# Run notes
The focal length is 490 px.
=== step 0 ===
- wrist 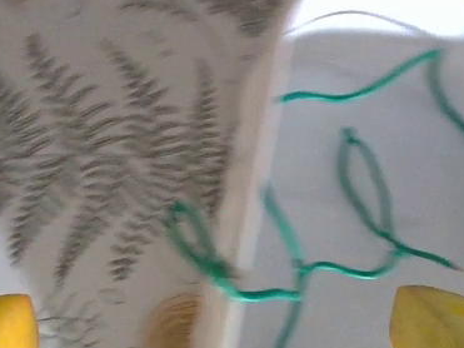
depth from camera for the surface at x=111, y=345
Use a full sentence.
Measured from the camera, the surface at x=111, y=345 is 187 mm away.
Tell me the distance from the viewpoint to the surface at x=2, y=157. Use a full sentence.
The surface at x=2, y=157 appears at a camera distance of 183 mm.
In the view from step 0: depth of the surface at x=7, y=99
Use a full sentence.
From where the picture was taken, the surface at x=7, y=99 is about 186 mm away.
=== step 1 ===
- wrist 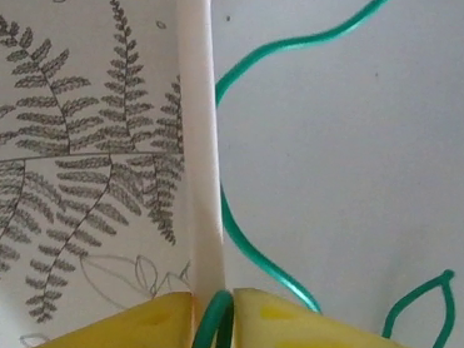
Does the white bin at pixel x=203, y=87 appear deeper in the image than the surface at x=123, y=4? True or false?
false
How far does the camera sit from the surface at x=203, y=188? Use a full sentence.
From the lens, the surface at x=203, y=188 is about 90 mm away.
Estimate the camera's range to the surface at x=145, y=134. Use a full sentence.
The camera is separated from the surface at x=145, y=134 by 150 mm.
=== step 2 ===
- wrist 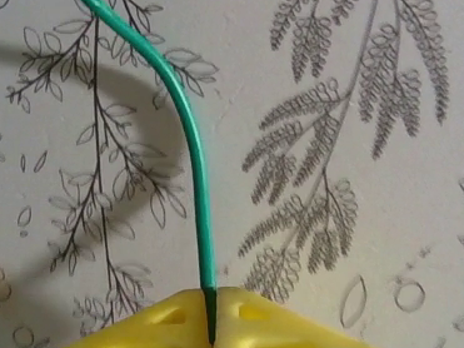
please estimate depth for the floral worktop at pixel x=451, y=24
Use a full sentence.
From where the picture was taken, the floral worktop at pixel x=451, y=24 is about 91 mm away.
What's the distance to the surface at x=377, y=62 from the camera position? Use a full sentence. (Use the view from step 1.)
The surface at x=377, y=62 lies at roughly 164 mm from the camera.
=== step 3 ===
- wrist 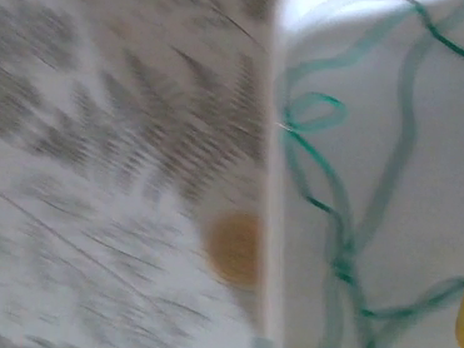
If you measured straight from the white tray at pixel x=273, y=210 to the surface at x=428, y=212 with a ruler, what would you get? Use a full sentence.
A straight line from the white tray at pixel x=273, y=210 to the surface at x=428, y=212 would be 84 mm long.
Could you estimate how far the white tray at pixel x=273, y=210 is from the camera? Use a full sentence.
Along the camera's viewing axis, the white tray at pixel x=273, y=210 is 271 mm out.
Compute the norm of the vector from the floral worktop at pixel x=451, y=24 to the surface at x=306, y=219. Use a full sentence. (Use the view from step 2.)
The estimated distance from the surface at x=306, y=219 to the floral worktop at pixel x=451, y=24 is 47 mm.
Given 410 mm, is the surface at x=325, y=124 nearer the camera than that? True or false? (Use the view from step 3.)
true
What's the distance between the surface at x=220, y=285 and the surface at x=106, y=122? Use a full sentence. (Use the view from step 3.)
The distance from the surface at x=220, y=285 to the surface at x=106, y=122 is 116 mm.
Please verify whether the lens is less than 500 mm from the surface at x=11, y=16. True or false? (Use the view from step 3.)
true
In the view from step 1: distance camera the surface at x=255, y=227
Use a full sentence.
The surface at x=255, y=227 sits 158 mm from the camera.
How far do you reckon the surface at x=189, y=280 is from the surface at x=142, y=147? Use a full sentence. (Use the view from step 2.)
Between the surface at x=189, y=280 and the surface at x=142, y=147, the distance is 32 mm.
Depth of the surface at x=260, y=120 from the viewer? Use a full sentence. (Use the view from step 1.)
The depth at the surface at x=260, y=120 is 156 mm.
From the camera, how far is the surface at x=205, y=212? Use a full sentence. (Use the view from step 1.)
The z-distance from the camera to the surface at x=205, y=212 is 90 mm.
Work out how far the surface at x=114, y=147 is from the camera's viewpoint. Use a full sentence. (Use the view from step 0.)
The z-distance from the camera to the surface at x=114, y=147 is 197 mm.
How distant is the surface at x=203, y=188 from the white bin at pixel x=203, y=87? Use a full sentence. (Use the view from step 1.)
The actual distance between the white bin at pixel x=203, y=87 and the surface at x=203, y=188 is close to 18 mm.
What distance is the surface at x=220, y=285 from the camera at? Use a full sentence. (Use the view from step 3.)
Measured from the camera, the surface at x=220, y=285 is 259 mm away.
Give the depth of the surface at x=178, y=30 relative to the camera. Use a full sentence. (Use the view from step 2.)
The camera sees the surface at x=178, y=30 at a depth of 98 mm.
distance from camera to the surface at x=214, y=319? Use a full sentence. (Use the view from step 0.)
The depth of the surface at x=214, y=319 is 199 mm.
